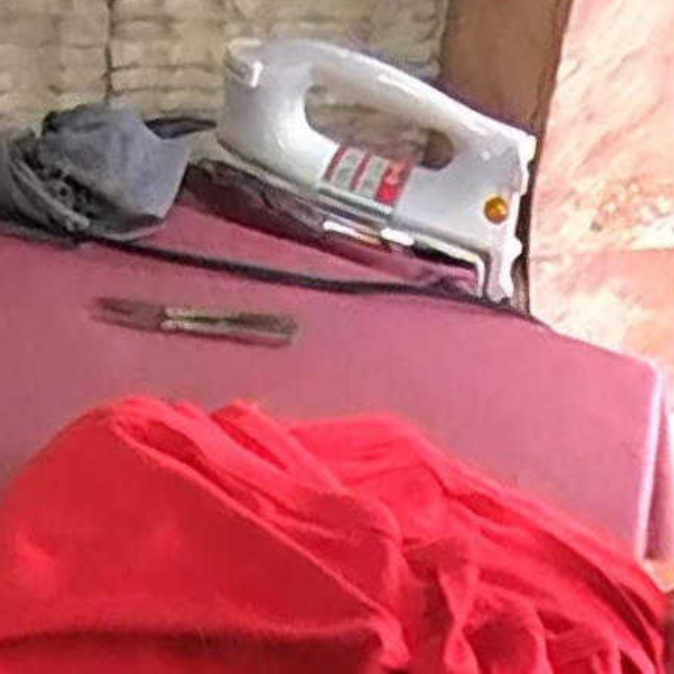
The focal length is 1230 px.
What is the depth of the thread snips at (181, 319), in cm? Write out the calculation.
Endpoints: (90, 311), (296, 332)
True span: about 10.5 cm
Apparent span = sqrt((296 - 90)^2 + (332 - 311)^2) = 207 px
Depth = focal length * true span / apparent span = 1230 * 10.5 / 207 = 62.4 cm
